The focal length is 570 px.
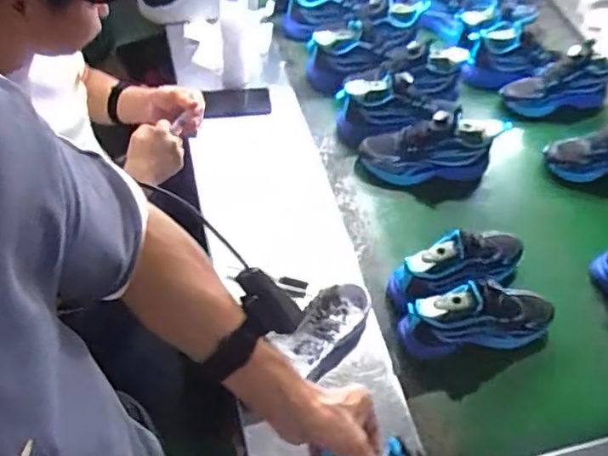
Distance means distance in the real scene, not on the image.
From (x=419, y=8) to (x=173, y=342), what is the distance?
44.06 inches

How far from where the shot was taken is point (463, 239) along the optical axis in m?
0.89

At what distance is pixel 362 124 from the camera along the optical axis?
115.4 cm

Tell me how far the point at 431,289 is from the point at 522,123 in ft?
1.83

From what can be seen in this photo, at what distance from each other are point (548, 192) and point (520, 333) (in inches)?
14.20

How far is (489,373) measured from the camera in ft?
3.02

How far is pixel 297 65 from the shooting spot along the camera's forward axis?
134.2cm

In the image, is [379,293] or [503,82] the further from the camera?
[503,82]

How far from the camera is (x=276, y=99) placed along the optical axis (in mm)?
1275

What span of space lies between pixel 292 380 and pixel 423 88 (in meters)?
0.89

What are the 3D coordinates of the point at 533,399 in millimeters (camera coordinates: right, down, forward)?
(362, 270, 904)

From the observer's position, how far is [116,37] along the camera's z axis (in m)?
2.00

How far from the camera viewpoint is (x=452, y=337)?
86.7 centimetres

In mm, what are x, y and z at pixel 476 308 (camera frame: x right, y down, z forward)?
(256, 119, 850)

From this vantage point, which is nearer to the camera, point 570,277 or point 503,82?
point 570,277

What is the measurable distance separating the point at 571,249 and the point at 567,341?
168 millimetres

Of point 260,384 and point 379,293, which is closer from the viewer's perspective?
point 260,384

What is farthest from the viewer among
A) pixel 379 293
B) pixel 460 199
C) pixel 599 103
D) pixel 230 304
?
pixel 599 103

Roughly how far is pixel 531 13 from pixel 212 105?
935mm

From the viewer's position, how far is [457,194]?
45.47 inches

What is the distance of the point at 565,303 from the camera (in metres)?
1.04

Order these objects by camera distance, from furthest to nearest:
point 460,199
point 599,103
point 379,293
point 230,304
point 599,103 → point 460,199 → point 379,293 → point 230,304

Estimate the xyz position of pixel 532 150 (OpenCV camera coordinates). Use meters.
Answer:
(0.476, -0.162, 1.193)
